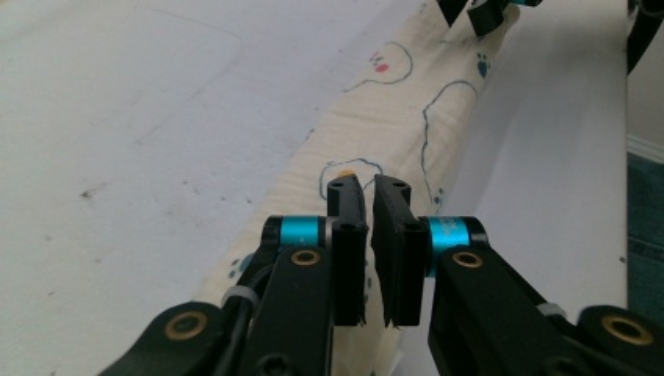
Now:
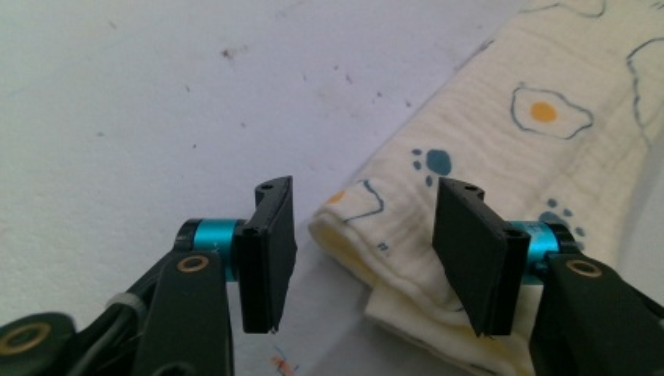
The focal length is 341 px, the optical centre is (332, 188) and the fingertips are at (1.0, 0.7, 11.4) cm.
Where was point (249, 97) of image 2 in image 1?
[105, 232]
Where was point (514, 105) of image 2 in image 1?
[322, 184]
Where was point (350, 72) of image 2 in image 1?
[197, 184]
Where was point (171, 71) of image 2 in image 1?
[34, 224]
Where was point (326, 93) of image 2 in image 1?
[175, 209]
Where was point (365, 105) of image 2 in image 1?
[210, 213]
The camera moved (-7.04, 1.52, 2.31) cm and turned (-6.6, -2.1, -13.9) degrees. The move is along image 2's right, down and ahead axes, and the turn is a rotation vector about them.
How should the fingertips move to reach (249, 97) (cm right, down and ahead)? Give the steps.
Match in image 1: (105, 232)
Lens distortion: small
Without the rotation = (105, 232) rotated by (6.6, 2.1, 13.9) degrees = (123, 139)
Parallax in x = 123 - 249 = -126 px
Pixels from centre = 123 - 332 = -209 px
Depth = (focal length * move right - pixels from centre * move ahead) / parallax = (341 * (-7.04) - (-209) * 2.31) / (-126) = (-2400.64 - (-482.79)) / (-126) = -1917.85 / (-126) = 15.2 cm
Right of the camera = (x - centre x) * depth / focal length = (249 - 332) * 15.2 / 341 = -3.7 cm
Down from the camera = (y - centre y) * depth / focal length = (97 - 188) * 15.2 / 341 = -4.1 cm
From the fingertips = (right, down, depth) - fingertips = (-3.7, -4.1, 15.2) - (1.0, 0.7, 11.4) = (-4.7, -4.8, 3.8) cm
If I closed now, would that point be between the fingertips? no
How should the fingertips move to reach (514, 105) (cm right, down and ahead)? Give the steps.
Match in image 1: (322, 184)
Lens distortion: small
Without the rotation = (322, 184) rotated by (6.6, 2.1, 13.9) degrees = (340, 144)
Parallax in x = 340 - 514 = -174 px
Pixels from centre = 340 - 332 = 8 px
Depth = (focal length * move right - pixels from centre * move ahead) / parallax = (341 * (-7.04) - 8 * 2.31) / (-174) = (-2400.64 - 18.48) / (-174) = -2419.12 / (-174) = 13.9 cm
Right of the camera = (x - centre x) * depth / focal length = (514 - 332) * 13.9 / 341 = 7.4 cm
Down from the camera = (y - centre y) * depth / focal length = (105 - 188) * 13.9 / 341 = -3.4 cm
From the fingertips = (right, down, depth) - fingertips = (7.4, -3.4, 13.9) - (1.0, 0.7, 11.4) = (6.4, -4.1, 2.5) cm
If I closed now, would that point be between the fingertips? no
